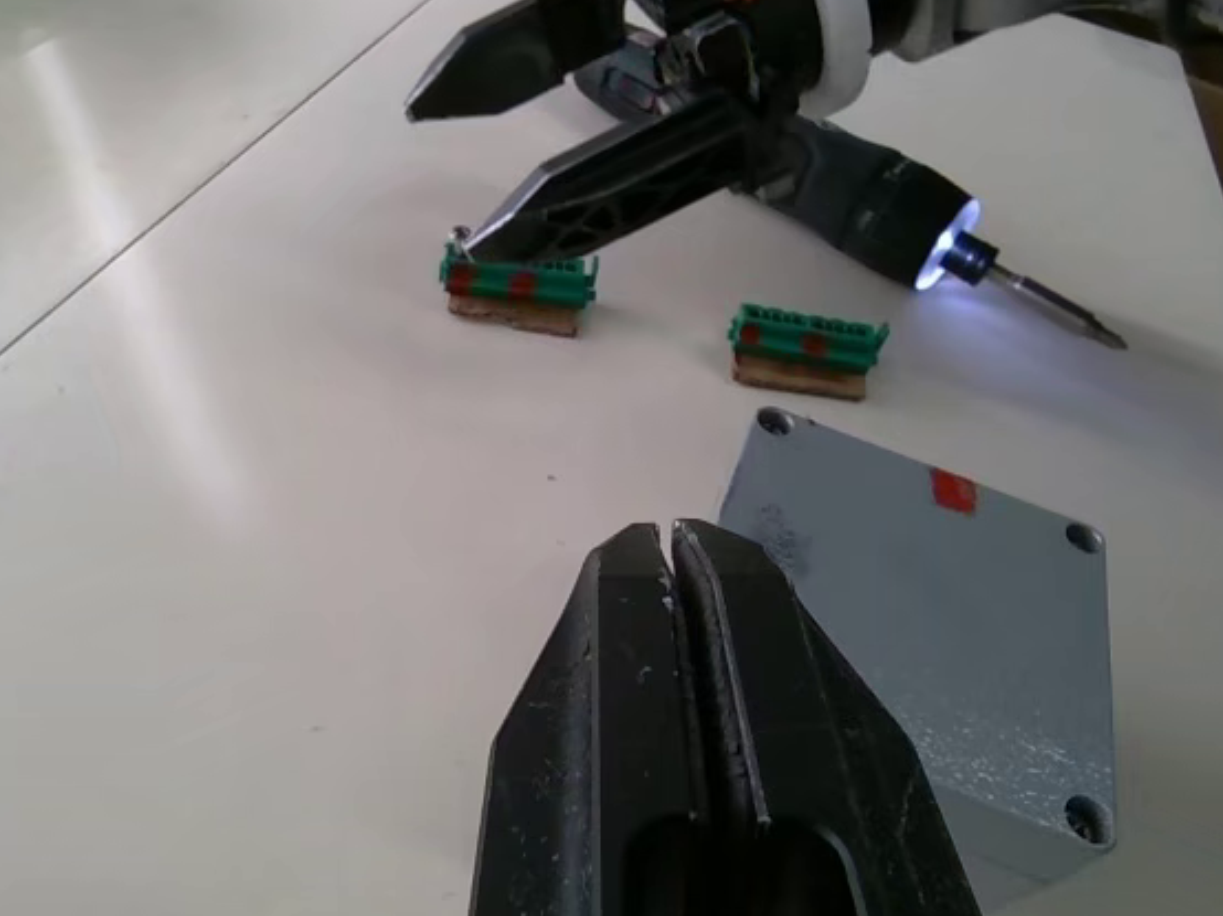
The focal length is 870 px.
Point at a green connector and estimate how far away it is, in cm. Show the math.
Location: (767, 332)
Endpoints: (732, 328), (880, 351)
Size in pixels = √((880 - 732)² + (351 - 328)²) = 150 px
Physical size ≈ 4.8 cm
Depth = focal length · physical size / size in pixels = 870 · 4.8 / 150 = 27.8 cm
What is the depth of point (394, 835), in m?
0.18
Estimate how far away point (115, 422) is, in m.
0.23
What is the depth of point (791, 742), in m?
0.06
